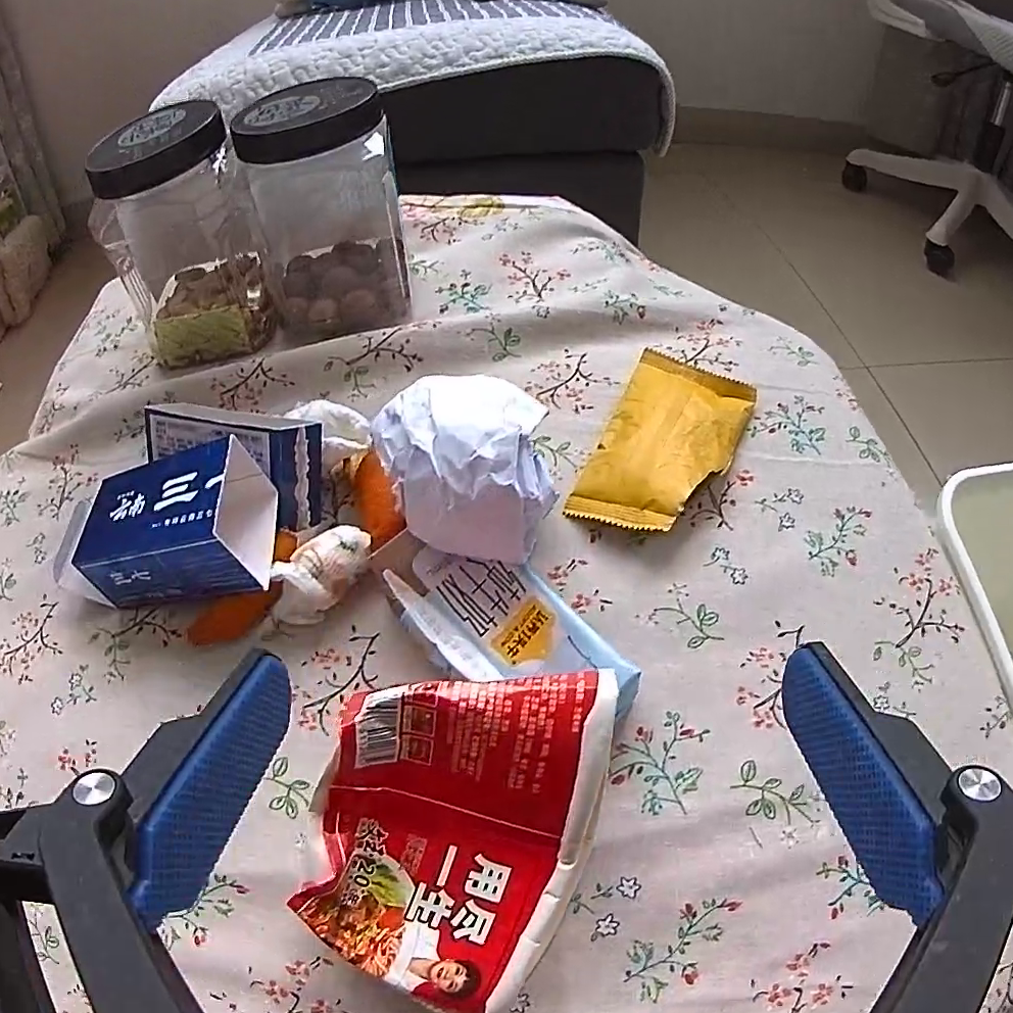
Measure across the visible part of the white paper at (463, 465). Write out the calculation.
True size ≈ 7.5 cm
Endpoints: (463, 377), (463, 557)
Size in the image = 557 − 377 = 180 px
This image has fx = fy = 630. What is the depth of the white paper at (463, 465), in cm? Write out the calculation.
Distance = focal length × true size / size in the image = 630 × 7.5 / 180 = 26.2 cm
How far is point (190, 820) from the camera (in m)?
0.07
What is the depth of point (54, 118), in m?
0.85
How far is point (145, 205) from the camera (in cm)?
28.2
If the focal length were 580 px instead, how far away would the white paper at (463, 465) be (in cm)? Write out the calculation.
Distance = focal length × true size / size in the image = 580 × 7.5 / 180 = 24.2 cm
